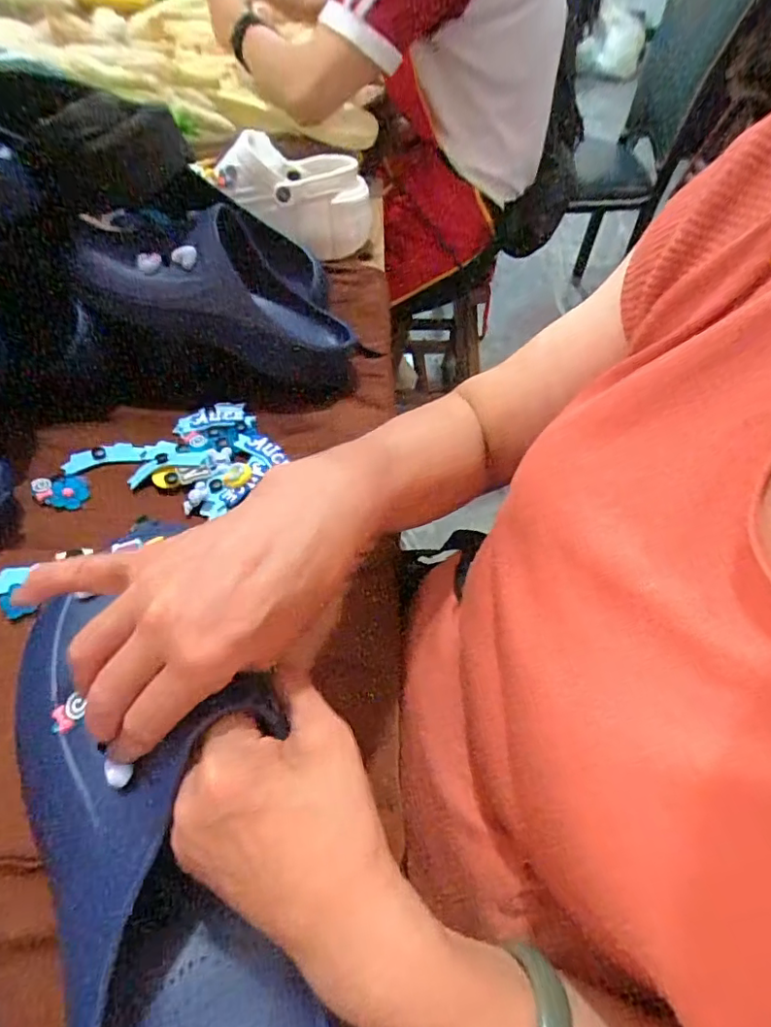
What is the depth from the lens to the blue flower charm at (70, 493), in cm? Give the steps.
Edge pixels: (52, 493), (90, 493)
Physical span across the line of sight: about 3.0 cm
Span in the image = 90 - 52 = 38 px
Focal length: about 560 px
Depth = focal length * physical span / span in the image = 560 * 3.0 / 38 = 44.2 cm
